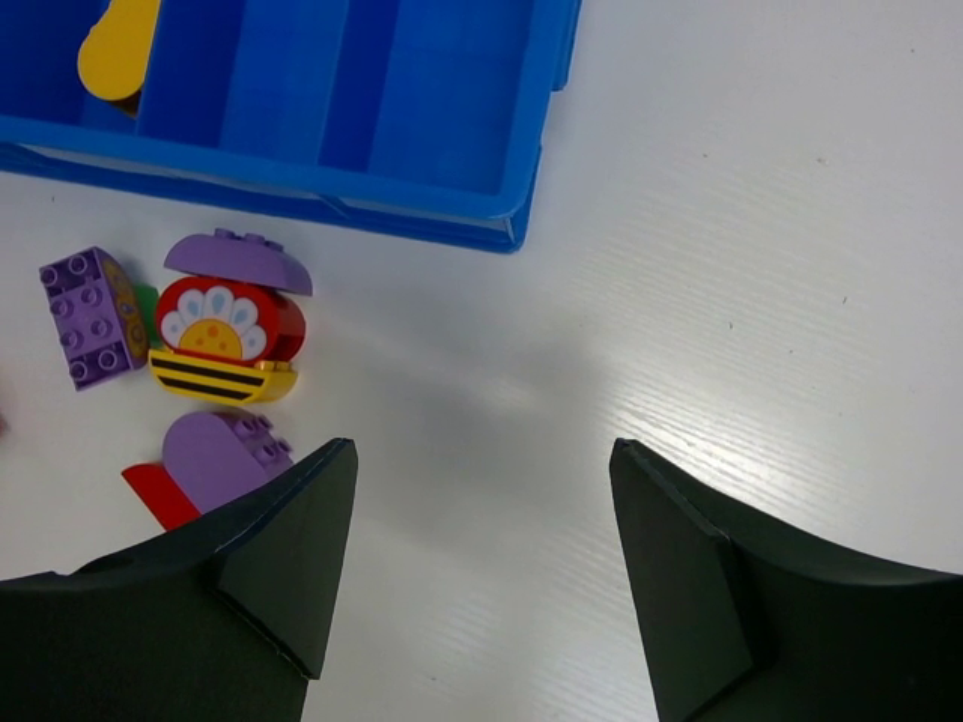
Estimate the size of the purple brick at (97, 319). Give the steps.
Real size ≈ 6.2 cm
Edges: (76, 252), (115, 374)
Size in the image = sqrt((115 - 76)^2 + (374 - 252)^2) = 128 px
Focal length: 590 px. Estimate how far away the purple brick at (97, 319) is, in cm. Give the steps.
Depth = focal length * real size / size in the image = 590 * 6.2 / 128 = 28.6 cm
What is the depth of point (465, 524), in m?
0.297
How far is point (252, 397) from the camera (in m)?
0.279
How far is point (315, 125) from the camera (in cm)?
30.3
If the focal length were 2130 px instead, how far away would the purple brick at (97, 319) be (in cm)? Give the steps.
Depth = focal length * real size / size in the image = 2130 * 6.2 / 128 = 103.2 cm
